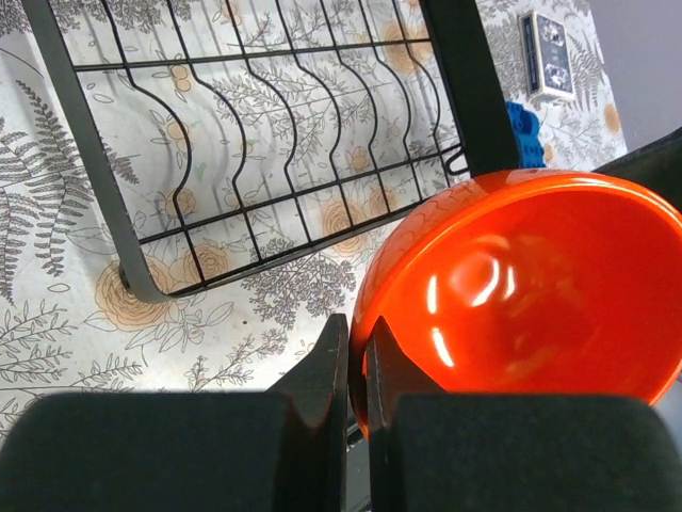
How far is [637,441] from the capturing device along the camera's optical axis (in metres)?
0.030

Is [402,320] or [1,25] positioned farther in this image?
[1,25]

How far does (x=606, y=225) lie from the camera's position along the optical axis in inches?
5.40

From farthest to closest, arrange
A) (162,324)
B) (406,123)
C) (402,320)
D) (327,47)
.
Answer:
1. (406,123)
2. (327,47)
3. (162,324)
4. (402,320)

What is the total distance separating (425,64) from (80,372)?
0.350m

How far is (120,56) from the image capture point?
0.878 ft

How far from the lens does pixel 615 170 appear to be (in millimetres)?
182

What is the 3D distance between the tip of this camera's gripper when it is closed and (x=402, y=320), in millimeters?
16

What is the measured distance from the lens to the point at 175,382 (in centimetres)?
26.4

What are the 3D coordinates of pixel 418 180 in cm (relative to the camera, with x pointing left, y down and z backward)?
(-6.6, -6.3, -38.3)

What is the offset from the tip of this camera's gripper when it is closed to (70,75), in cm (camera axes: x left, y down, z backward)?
(11.6, -9.3, -4.2)

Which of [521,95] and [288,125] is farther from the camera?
[521,95]

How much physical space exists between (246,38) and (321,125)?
0.244ft

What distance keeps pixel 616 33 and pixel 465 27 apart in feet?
1.343

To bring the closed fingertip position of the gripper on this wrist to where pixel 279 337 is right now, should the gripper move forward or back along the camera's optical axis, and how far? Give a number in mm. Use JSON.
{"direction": "forward", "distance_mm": 152}

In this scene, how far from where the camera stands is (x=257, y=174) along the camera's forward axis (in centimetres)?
30.5

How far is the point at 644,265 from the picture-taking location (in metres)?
0.137

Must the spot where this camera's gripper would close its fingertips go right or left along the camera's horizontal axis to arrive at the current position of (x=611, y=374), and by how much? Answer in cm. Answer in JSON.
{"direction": "right", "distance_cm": 8.9}

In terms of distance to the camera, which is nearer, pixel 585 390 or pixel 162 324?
pixel 585 390

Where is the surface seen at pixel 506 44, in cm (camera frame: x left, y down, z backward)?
(-17.6, -22.4, -47.5)

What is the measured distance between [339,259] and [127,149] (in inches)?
5.93

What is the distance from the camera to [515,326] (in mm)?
169

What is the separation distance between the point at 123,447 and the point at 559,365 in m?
0.168

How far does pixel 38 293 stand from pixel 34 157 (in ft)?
0.227

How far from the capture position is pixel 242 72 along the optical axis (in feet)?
1.009

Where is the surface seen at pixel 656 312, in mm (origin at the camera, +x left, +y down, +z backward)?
(-103, 18, -142)

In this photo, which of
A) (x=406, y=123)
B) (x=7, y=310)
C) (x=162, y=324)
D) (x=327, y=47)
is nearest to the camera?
(x=7, y=310)
